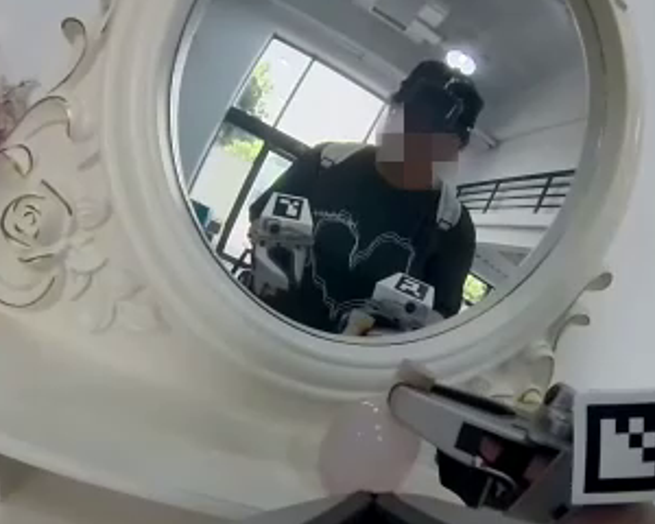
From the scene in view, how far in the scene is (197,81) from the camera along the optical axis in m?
0.293

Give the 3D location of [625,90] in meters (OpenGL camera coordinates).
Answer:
(0.353, 0.235, -0.307)

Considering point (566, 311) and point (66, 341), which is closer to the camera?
point (66, 341)

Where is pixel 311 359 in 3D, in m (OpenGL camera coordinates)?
(-0.016, -0.086, -0.286)

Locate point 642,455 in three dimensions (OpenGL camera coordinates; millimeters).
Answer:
(172, -96, -111)

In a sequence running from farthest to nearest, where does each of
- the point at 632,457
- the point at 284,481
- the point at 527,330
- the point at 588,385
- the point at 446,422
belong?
1. the point at 588,385
2. the point at 527,330
3. the point at 284,481
4. the point at 446,422
5. the point at 632,457

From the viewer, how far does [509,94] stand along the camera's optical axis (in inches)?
13.41

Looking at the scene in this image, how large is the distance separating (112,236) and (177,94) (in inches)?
5.30

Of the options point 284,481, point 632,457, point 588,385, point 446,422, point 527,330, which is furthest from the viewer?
point 588,385

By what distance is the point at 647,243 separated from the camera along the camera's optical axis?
1.170 feet

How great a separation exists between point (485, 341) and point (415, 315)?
0.079 meters

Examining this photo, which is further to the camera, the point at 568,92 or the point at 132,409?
the point at 568,92

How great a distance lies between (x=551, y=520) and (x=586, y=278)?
0.948 feet

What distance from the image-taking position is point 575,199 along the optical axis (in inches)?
13.48

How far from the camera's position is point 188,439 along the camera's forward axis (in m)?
0.235

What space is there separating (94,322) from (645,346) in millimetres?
744

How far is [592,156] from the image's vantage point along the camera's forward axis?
0.339m

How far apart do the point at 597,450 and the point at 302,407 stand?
0.244 metres

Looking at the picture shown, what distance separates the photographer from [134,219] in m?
0.250

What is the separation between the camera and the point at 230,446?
251 millimetres

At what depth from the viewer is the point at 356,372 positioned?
29.0cm

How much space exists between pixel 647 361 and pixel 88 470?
744mm
